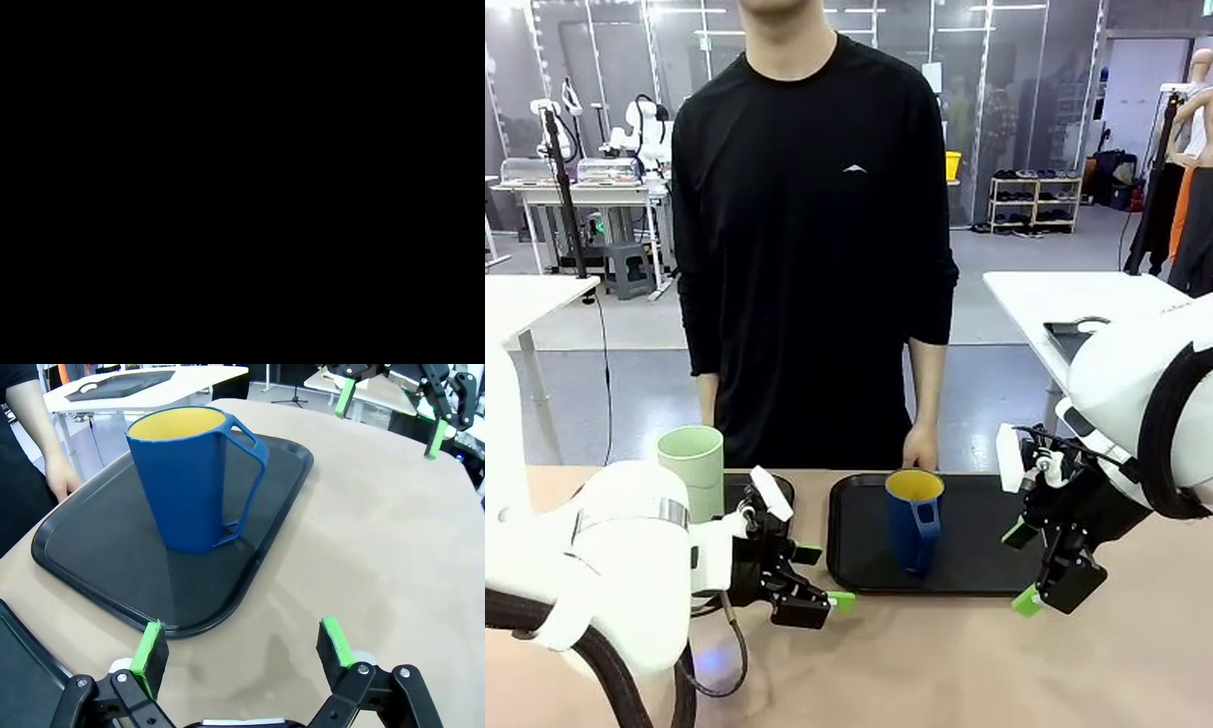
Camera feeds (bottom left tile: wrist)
How wide is the mug at [193, 478] from the gripper's point of view?
[1] 52 mm
[2] 102 mm
Answer: 2
what is distance of the mug at [193, 478] to the camera
[1] 134 mm
[2] 188 mm
Answer: 2
